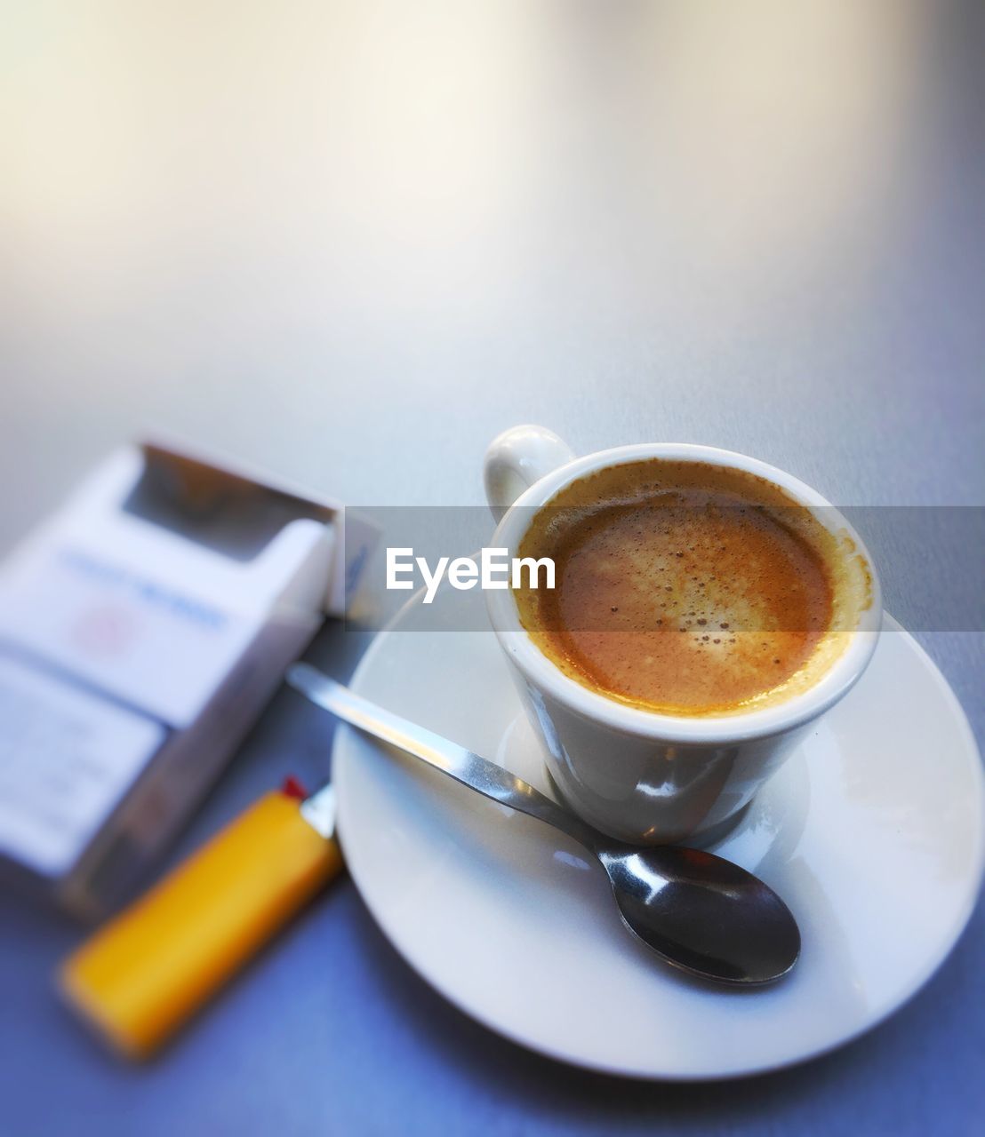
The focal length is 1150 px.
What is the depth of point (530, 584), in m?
0.22
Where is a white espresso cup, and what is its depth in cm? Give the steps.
Location: (625, 737)
Edge pixels: (536, 426), (724, 829)
Apparent size = sqrt((724 - 536)**2 + (829 - 426)**2) = 445 px
True size ~ 7.9 cm
Distance from the camera = focal length * true size / apparent size = 1150 * 7.9 / 445 = 20.4 cm
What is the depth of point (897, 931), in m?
0.20
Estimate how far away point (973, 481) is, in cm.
29.4
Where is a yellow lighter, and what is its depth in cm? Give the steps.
Location: (203, 921)
Edge pixels: (89, 1021), (332, 803)
Apparent size = sqrt((332 - 89)**2 + (1021 - 803)**2) = 326 px
True size ~ 5.1 cm
Distance from the camera = focal length * true size / apparent size = 1150 * 5.1 / 326 = 18.0 cm
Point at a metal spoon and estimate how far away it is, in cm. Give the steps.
Location: (642, 881)
Edge pixels: (292, 668), (792, 963)
Apparent size = sqrt((792 - 292)**2 + (963 - 668)**2) = 581 px
True size ~ 10.7 cm
Distance from the camera = focal length * true size / apparent size = 1150 * 10.7 / 581 = 21.2 cm
